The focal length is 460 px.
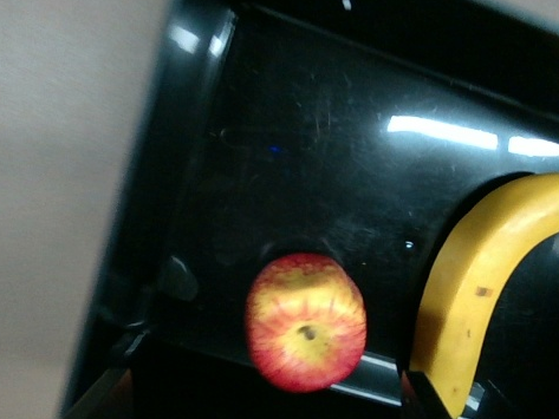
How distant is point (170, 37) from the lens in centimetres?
18.7

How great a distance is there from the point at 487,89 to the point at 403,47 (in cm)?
6.3

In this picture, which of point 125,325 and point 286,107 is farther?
point 286,107

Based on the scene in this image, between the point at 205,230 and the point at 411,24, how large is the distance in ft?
0.56

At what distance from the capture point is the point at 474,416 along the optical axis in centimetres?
31.9

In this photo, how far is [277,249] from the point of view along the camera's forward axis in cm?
29.9

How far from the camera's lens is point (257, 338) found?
9.52 inches

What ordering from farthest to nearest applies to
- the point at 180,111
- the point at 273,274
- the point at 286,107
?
the point at 286,107
the point at 273,274
the point at 180,111

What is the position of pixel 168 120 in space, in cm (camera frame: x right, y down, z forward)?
(-5.3, -4.2, 22.1)

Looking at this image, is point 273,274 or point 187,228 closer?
point 273,274

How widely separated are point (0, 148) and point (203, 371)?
0.622 ft

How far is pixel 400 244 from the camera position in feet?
0.98

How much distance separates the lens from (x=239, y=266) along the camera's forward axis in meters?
0.30

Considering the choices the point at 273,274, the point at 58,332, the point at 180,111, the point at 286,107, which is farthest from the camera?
the point at 58,332

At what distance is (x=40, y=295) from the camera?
304mm

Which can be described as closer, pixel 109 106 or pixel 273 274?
pixel 273 274

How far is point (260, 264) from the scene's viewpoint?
0.30 metres

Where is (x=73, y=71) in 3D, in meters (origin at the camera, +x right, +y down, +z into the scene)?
(-0.124, -0.083, 0.282)

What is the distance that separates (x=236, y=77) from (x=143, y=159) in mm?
107

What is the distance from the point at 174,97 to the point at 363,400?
0.775 ft

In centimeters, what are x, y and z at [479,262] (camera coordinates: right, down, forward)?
(11.6, 3.1, 26.0)

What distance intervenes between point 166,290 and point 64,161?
0.10 metres

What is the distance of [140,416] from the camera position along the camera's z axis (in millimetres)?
240
